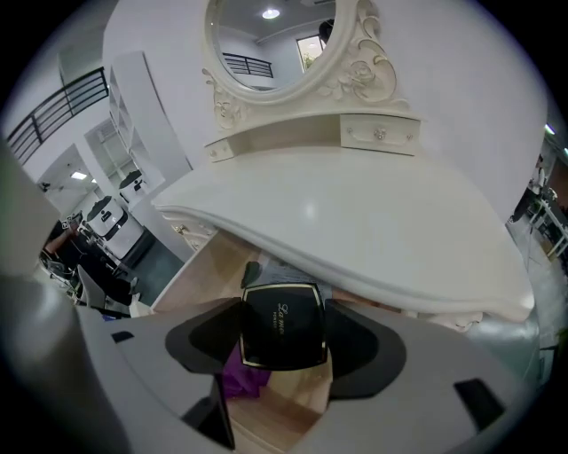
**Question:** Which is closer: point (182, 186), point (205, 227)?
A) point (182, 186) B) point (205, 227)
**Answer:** B) point (205, 227)

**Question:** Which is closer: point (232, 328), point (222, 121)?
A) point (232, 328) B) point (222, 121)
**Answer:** A) point (232, 328)

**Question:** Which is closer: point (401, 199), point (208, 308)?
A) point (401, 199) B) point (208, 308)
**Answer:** B) point (208, 308)

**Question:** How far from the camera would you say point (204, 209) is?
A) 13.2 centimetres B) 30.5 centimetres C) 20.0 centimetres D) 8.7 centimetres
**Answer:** C) 20.0 centimetres

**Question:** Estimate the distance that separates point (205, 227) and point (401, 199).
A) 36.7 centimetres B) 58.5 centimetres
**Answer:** A) 36.7 centimetres

